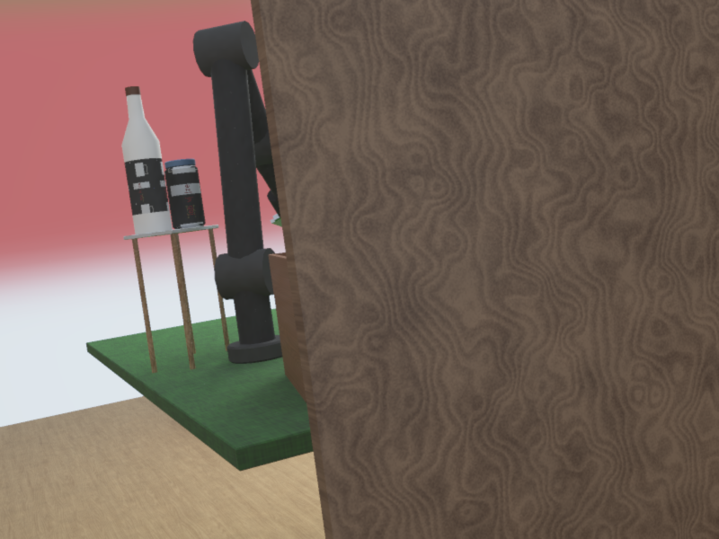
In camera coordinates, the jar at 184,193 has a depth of 1.72 m.
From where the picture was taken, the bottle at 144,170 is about 1.62 m away.
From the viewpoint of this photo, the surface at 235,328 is 2.23 m away.
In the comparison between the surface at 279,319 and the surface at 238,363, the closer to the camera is the surface at 279,319.
